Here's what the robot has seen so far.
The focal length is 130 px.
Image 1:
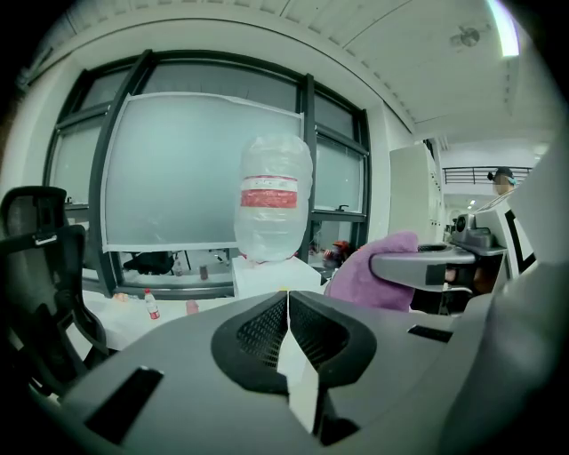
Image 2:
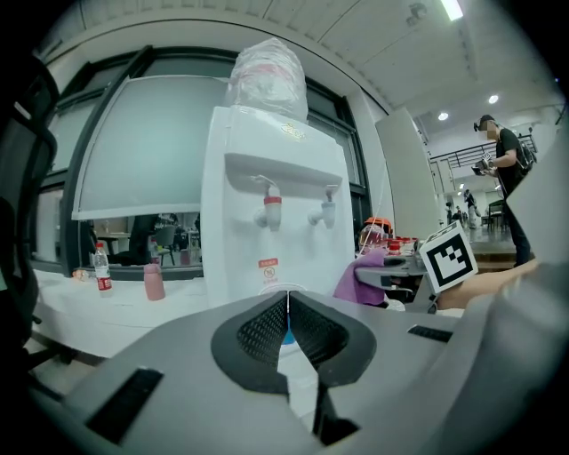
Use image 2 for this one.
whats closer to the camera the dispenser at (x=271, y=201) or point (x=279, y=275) dispenser at (x=271, y=201)
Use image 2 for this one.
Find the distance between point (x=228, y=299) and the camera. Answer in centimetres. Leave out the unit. 15.9
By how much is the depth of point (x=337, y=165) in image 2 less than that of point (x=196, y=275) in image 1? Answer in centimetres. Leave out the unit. 84.8
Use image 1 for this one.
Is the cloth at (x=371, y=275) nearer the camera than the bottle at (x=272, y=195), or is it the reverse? cloth
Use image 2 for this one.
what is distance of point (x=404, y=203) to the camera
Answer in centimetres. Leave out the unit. 101.6
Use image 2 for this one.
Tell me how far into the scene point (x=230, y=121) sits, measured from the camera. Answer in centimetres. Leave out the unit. 16.7
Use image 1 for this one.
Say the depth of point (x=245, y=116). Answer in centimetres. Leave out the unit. 87.0
